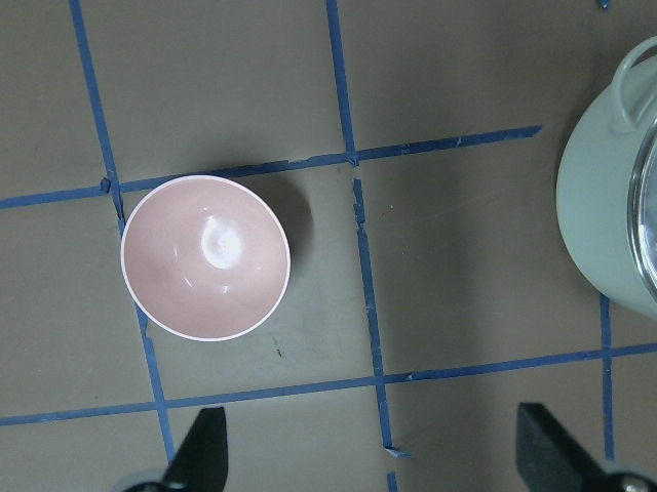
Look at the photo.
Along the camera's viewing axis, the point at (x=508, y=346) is 49.7 cm out.
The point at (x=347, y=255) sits 48.3 cm from the camera.
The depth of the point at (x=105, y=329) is 50.3 cm.
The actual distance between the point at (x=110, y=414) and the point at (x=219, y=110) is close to 35.0 cm.
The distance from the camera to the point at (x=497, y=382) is 50.5 cm.
